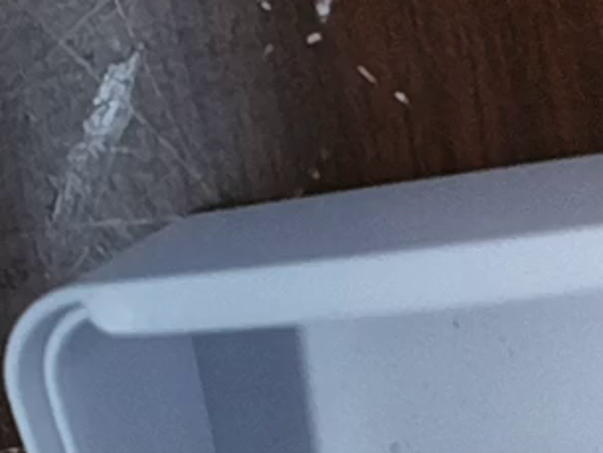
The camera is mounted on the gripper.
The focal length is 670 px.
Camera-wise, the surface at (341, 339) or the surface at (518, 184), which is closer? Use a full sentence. Looking at the surface at (341, 339) and the surface at (518, 184), what sits nearer the lens is the surface at (518, 184).
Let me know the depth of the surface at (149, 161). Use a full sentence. The camera is separated from the surface at (149, 161) by 0.101 m.
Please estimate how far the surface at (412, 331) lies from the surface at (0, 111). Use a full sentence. The straight-line distance between the surface at (412, 331) and the surface at (0, 111) is 0.075 m.
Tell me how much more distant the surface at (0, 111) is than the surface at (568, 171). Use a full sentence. Behind the surface at (568, 171), at a greater camera distance, sits the surface at (0, 111), by 0.022 m.
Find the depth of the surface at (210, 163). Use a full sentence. From where the picture was taken, the surface at (210, 163) is about 0.100 m away.
